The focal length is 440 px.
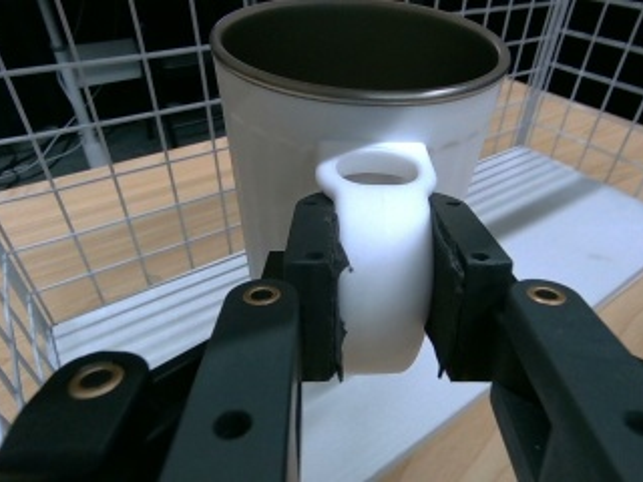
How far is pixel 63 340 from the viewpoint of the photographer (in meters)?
0.22

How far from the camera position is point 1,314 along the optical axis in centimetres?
25.7

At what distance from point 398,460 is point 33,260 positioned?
25.6cm

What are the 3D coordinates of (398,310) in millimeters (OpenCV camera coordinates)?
(17, 15, 92)

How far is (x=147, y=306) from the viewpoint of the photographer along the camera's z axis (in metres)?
0.24

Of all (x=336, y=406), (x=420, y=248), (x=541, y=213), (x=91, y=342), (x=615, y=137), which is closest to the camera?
(x=420, y=248)

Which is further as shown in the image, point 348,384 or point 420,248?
point 348,384

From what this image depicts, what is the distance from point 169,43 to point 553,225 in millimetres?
1555

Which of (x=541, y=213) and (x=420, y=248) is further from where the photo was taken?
(x=541, y=213)

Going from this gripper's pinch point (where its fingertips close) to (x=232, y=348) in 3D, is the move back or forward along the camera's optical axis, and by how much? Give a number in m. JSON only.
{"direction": "back", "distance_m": 0.045}

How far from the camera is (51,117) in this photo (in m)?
1.74

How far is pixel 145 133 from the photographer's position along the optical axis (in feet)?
6.02

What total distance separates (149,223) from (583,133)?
1.401 ft

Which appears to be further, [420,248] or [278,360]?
[420,248]

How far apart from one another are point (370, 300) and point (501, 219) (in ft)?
0.79

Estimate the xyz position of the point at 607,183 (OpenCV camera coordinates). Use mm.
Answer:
(233, -47, 340)

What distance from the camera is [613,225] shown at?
0.967ft

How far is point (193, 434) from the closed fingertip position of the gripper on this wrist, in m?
0.07

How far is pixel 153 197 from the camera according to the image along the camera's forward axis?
34.3cm

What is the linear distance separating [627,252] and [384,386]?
196 millimetres

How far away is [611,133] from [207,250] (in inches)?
16.85

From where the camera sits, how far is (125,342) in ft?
0.73

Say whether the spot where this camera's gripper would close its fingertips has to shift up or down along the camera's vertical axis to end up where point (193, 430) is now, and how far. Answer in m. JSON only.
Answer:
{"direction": "down", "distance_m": 0.026}

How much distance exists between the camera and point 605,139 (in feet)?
1.41

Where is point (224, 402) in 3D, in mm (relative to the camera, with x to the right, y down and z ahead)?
(-12, 20, 54)

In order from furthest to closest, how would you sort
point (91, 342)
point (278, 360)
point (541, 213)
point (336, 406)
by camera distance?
point (541, 213) > point (91, 342) > point (336, 406) > point (278, 360)

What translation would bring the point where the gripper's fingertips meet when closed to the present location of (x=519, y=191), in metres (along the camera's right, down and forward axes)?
(0.142, -0.034, 0.221)
